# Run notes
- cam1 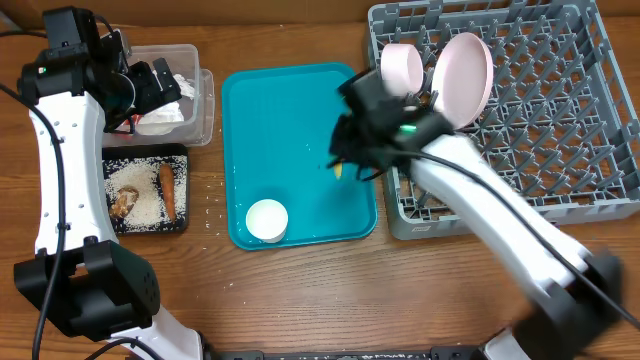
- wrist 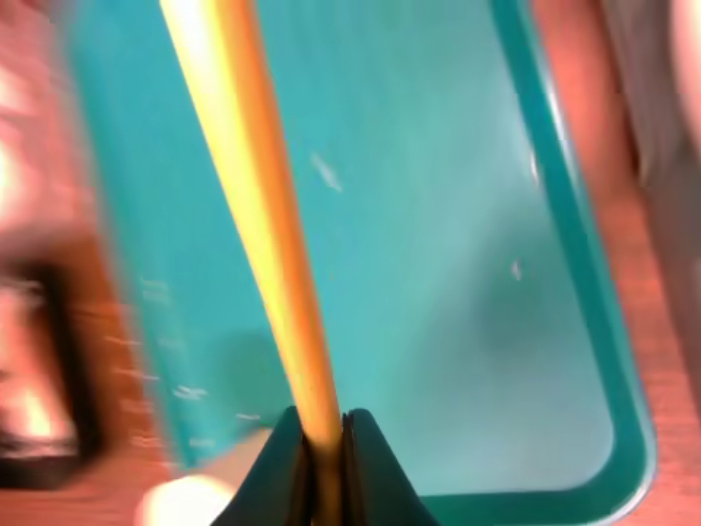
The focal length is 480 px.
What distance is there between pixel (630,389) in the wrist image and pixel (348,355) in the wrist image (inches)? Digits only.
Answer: 6.1
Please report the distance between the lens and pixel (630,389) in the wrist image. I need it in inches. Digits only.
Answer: 9.5
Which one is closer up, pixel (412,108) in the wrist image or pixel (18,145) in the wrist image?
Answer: pixel (412,108) in the wrist image
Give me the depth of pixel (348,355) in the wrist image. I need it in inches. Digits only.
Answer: 12.0
